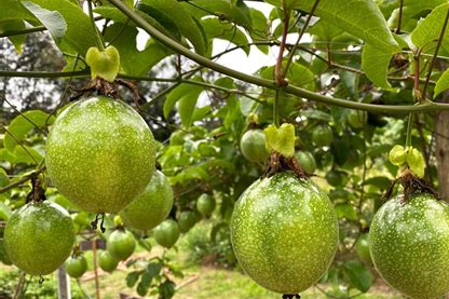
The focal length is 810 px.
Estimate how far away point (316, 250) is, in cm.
45.1
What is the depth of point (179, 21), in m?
0.536
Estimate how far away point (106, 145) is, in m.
0.436
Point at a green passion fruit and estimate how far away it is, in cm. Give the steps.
Pixel: (284, 232)
Edges: (277, 173), (291, 294)
Span in pixels = sqrt((291 - 277)**2 + (294 - 173)**2) = 122 px
Actual span ~ 6.8 cm
Distance from the camera = focal length * actual span / span in pixels = 810 * 6.8 / 122 = 45.1 cm
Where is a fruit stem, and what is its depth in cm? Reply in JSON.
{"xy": [92, 18], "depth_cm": 46.3}
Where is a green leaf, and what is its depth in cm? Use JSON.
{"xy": [175, 18], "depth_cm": 53.5}
